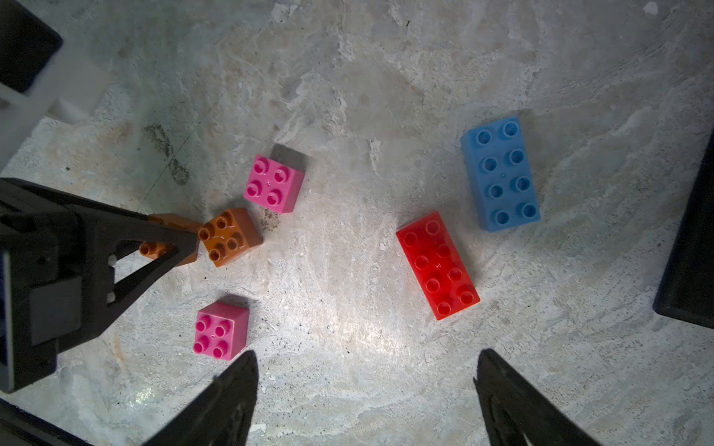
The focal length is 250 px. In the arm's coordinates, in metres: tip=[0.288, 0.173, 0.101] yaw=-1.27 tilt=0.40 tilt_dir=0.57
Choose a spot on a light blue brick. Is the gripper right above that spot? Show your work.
Light blue brick: pixel (492, 144)
Spot straight below the gripper: (379, 281)
Error right in the picture ≈ 0.070 m
Error up in the picture ≈ 0.089 m
Picture right, in the arm's axes = (cos(yaw), sin(yaw)) = (cos(-1.27), sin(-1.27)) = (0.296, -0.955)
Picture up, in the arm's axes = (-sin(yaw), cos(yaw)) = (0.955, 0.296)
Move = error right × picture right + error up × picture up = 0.070 × (0.296, -0.955) + 0.089 × (0.955, 0.296) = (0.106, -0.041) m
New position = tip + move = (0.288, 0.173) + (0.106, -0.041) = (0.394, 0.132) m
Length of the move = √(0.106² + (-0.041)²) = 0.114 m
Lined up (within 0.02 m)? 0.114 ≥ 0.02, so no
